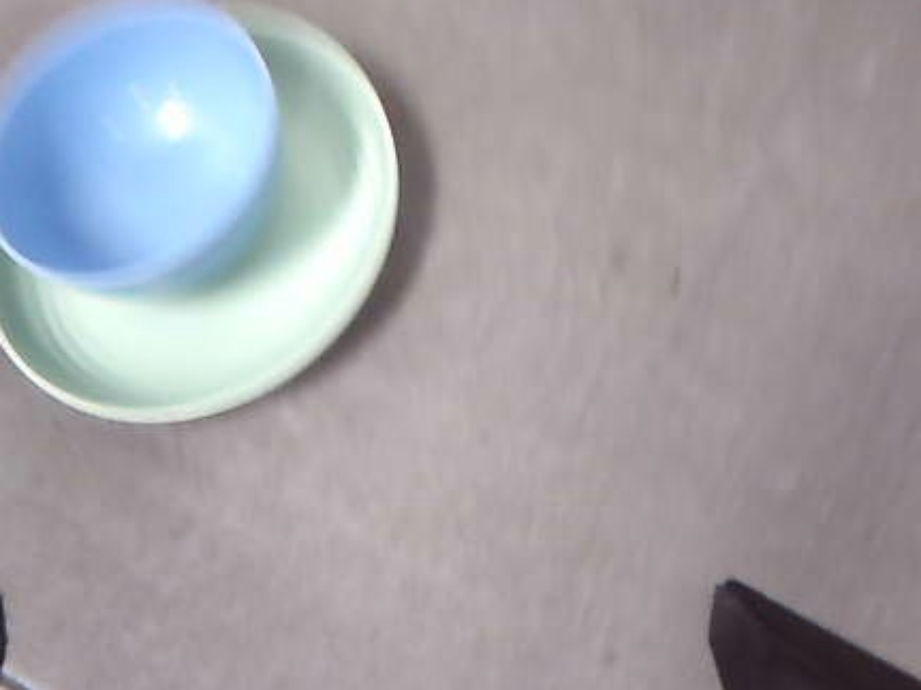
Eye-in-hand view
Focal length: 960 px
Question: left/right distance from the fingertips to the green plate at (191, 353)
Give it in centimetres. Tell me briefly.
Answer: Something like 7.3 cm to the left.

Question: Do you need to move left to be aligned with the bowl at (129, 135)? Return a boolean.
Answer: true

Question: The bowl at (129, 135) — how far ahead of the fingertips along the approach axis (centimetres)? Tell me briefly.
Answer: Looks like 36.6 cm.

Question: how much further forward from the gripper tips to the green plate
Give it in centimetres. Tell me briefly.
Answer: Roughly 29.7 cm ahead of the tips.

Question: In the gripper frame, where vertically is the bowl at (129, 135) compared with the gripper's line of pointing (centimetres)? Tell me briefly.
Answer: Approximately 1.6 cm up.

